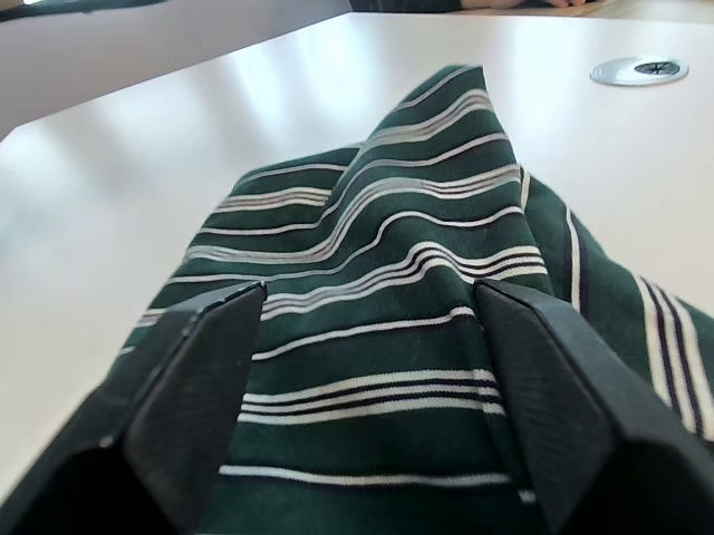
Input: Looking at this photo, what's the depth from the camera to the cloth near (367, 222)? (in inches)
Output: ~5.5 inches.
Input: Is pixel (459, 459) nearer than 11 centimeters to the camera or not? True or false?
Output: True.
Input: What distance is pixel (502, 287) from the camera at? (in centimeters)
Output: ~8.7 centimeters.
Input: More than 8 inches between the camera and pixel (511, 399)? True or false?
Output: False.
